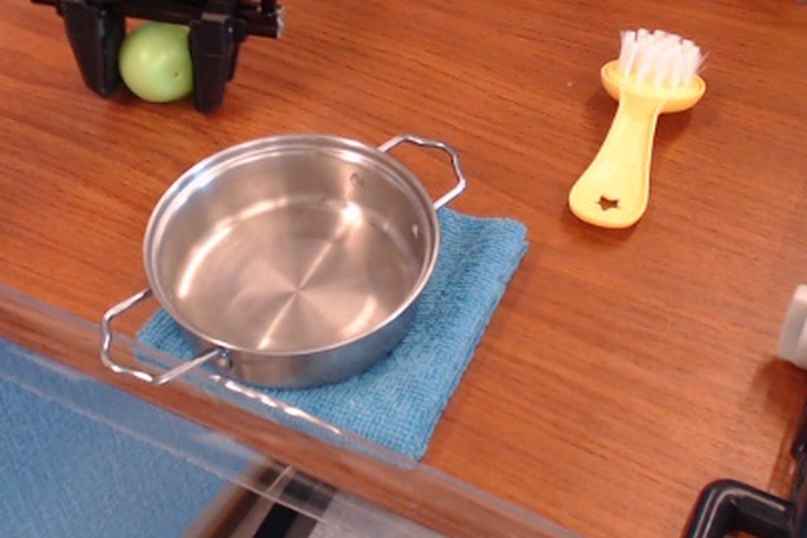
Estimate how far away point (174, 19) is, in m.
0.484
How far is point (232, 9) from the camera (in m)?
0.472
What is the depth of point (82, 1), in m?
0.474
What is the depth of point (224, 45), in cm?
47.8
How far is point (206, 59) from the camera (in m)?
0.483
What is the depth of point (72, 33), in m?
0.483
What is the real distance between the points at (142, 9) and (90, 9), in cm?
2.0
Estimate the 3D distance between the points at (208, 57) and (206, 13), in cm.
1.8
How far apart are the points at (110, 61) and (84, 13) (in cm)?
3.5
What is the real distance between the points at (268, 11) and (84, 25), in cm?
7.3
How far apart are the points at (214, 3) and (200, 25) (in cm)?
1.0
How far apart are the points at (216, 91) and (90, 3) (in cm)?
6.0
